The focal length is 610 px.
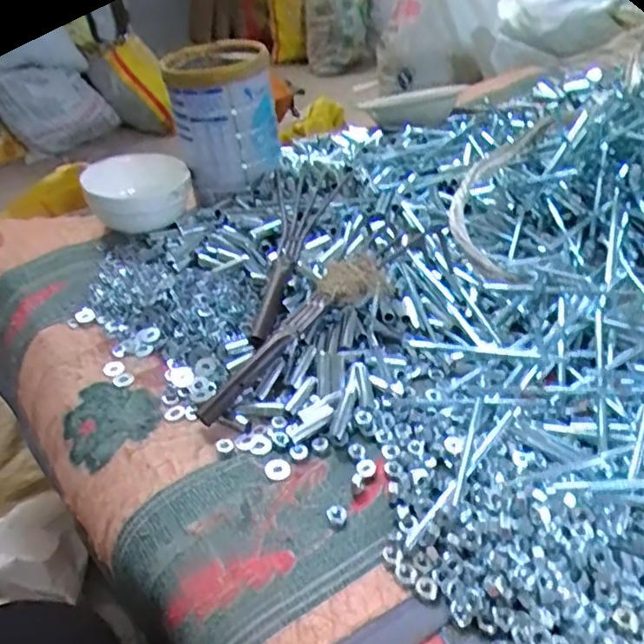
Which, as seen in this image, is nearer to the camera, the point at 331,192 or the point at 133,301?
the point at 133,301

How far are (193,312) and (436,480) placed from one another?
0.933ft

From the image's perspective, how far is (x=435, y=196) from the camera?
75.3 centimetres

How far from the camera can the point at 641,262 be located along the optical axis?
24.20 inches

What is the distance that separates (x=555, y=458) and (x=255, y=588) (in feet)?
0.771

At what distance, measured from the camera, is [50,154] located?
210.6 cm

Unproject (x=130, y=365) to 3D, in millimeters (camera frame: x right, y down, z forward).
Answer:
(-180, 41, 574)

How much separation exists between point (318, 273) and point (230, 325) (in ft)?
0.343

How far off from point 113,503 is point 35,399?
0.605 ft

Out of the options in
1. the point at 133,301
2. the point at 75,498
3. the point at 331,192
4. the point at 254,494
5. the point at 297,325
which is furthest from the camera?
the point at 331,192

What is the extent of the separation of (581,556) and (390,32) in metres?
1.772

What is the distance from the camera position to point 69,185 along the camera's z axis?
2.806 ft

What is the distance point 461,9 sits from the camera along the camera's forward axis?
182.4 centimetres

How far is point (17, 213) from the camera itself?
909 mm

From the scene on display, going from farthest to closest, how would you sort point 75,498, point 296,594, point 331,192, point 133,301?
point 331,192 → point 133,301 → point 75,498 → point 296,594

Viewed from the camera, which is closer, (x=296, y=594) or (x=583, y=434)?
(x=296, y=594)

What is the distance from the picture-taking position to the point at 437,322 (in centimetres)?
59.6

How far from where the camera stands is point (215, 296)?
23.92 inches

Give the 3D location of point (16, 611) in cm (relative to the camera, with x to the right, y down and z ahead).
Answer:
(-18.3, 17.3, 36.6)

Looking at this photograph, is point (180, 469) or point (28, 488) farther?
point (28, 488)

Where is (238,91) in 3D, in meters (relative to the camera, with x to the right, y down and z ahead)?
(-0.098, -0.269, 0.716)

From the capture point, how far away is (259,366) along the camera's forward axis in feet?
1.718

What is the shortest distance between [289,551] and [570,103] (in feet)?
2.970
